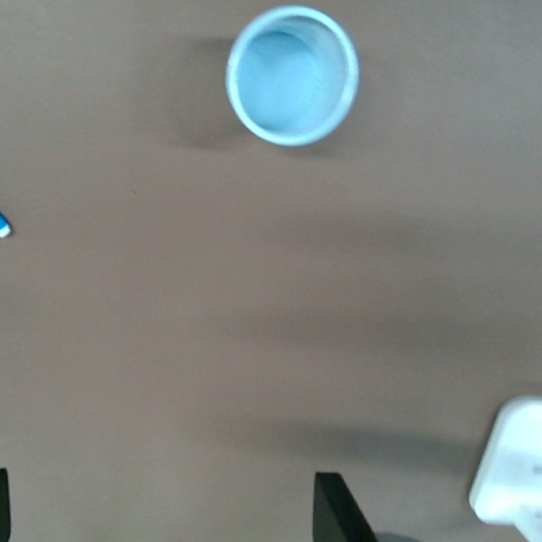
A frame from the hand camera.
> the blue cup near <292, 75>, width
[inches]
4 inches.
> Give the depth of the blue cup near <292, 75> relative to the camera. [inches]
18 inches.
